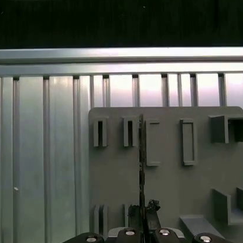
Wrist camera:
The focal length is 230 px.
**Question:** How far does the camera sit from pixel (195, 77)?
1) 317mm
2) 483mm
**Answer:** 1

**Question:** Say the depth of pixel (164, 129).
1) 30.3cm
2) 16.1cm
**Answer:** 1

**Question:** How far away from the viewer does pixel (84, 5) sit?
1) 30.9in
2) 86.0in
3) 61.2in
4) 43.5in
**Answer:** 4

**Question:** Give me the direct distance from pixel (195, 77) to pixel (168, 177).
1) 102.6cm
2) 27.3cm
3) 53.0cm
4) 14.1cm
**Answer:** 4

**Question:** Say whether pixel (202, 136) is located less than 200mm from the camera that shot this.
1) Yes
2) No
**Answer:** 2

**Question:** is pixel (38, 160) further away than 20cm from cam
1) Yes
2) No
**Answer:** 1

